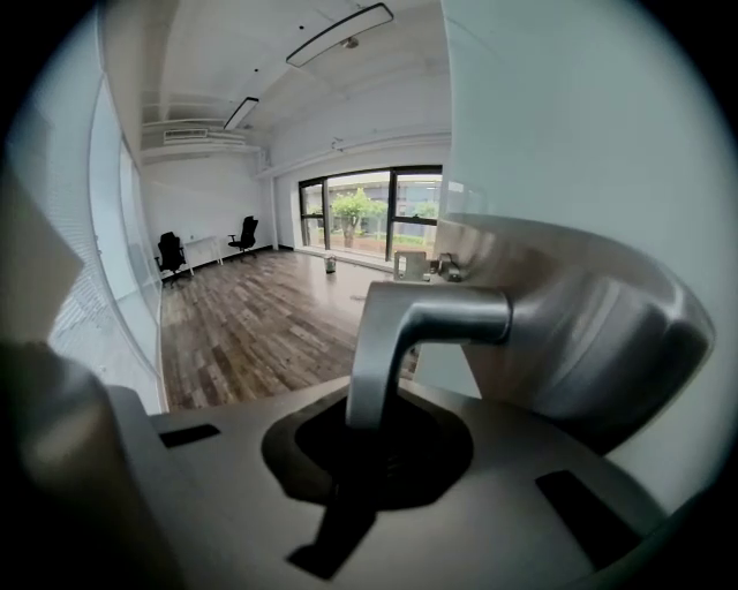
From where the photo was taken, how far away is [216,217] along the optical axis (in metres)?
3.392

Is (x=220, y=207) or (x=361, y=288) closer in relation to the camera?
(x=361, y=288)

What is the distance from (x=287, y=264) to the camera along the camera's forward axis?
3.534 meters

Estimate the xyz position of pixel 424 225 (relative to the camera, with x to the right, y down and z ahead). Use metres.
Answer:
(0.941, -1.148, 2.794)

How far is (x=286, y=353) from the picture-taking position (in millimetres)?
1339

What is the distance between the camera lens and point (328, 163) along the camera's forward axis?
126.65 inches

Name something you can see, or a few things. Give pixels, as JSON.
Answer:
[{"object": "lever handle", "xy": [398, 335]}]

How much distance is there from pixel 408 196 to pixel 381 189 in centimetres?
57.7

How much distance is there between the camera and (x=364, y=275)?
9.805 feet

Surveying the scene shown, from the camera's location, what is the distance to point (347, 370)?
1213 millimetres

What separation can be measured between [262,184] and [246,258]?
2.265m

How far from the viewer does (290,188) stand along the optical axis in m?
3.878

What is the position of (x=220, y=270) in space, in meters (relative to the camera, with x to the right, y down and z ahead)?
(-3.414, -0.505, 3.252)

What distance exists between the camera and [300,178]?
3744mm

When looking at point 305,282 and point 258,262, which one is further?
point 258,262

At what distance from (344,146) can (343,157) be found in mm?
874

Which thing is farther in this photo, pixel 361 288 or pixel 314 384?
pixel 361 288

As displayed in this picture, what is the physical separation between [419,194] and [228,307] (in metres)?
3.350
